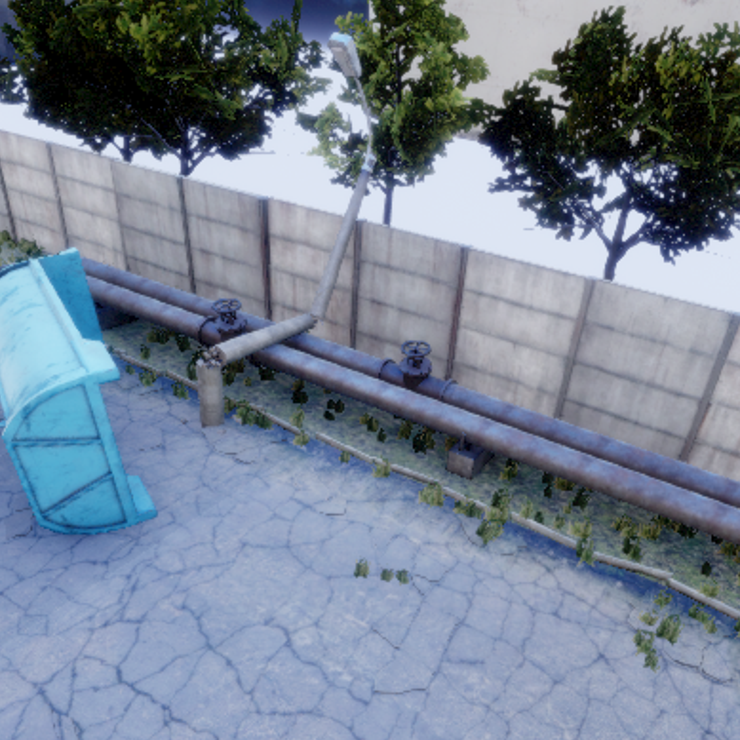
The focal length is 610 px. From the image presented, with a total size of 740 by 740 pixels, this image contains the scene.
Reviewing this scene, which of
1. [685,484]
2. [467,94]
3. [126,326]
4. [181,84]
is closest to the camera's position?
[685,484]

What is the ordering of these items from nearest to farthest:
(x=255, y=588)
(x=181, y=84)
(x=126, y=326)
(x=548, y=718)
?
(x=548, y=718) → (x=255, y=588) → (x=126, y=326) → (x=181, y=84)

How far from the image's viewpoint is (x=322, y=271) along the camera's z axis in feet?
53.7

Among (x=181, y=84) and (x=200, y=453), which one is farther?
(x=181, y=84)

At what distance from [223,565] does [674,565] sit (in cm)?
769

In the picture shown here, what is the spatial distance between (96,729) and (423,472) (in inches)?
274

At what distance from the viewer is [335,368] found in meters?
13.4

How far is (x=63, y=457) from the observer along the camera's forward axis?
9.45m

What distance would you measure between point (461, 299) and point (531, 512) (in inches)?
212

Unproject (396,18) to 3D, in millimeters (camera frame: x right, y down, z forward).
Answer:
(914, -10208, 18942)

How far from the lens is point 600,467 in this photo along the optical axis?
10478 millimetres

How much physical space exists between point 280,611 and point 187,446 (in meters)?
4.89

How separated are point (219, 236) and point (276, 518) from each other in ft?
32.2

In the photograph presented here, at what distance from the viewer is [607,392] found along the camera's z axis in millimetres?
12933

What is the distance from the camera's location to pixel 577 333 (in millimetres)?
12853

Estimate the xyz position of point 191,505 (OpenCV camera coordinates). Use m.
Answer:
(-3.10, 2.43, 10.99)

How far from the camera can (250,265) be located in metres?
17.7

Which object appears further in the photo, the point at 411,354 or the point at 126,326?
the point at 126,326

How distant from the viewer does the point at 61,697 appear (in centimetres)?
756

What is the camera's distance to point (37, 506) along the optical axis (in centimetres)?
950

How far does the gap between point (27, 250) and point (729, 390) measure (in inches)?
886

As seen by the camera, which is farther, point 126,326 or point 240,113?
point 240,113

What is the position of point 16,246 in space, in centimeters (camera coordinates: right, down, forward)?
(-1222, -416, 2347)
